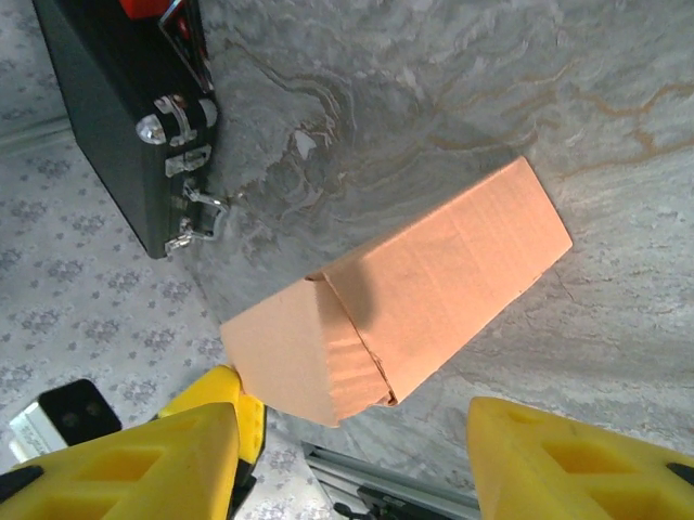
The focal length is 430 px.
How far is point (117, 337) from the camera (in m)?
0.687
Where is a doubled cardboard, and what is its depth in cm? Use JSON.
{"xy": [352, 336], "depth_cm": 11.8}
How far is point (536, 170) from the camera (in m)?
0.162
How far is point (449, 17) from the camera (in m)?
0.159
